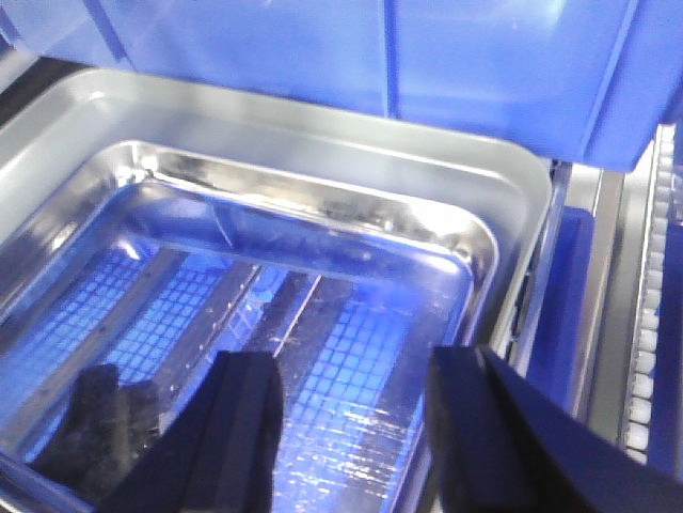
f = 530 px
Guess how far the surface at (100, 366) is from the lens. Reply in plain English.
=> Relative to the camera, the surface at (100, 366) sits at a depth of 26.2 centimeters.
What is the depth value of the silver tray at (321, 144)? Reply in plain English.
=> Along the camera's viewing axis, the silver tray at (321, 144) is 30.1 centimeters out.
